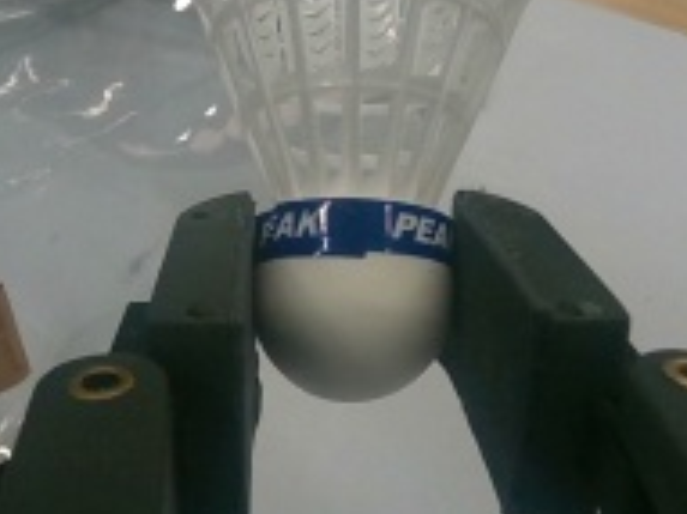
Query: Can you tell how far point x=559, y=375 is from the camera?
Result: around 7.8 cm
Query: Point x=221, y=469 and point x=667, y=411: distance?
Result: around 4.2 cm
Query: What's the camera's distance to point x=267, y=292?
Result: around 9.8 cm
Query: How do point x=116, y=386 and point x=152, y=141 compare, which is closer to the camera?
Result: point x=116, y=386
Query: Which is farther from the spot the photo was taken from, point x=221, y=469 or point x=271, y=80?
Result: point x=271, y=80
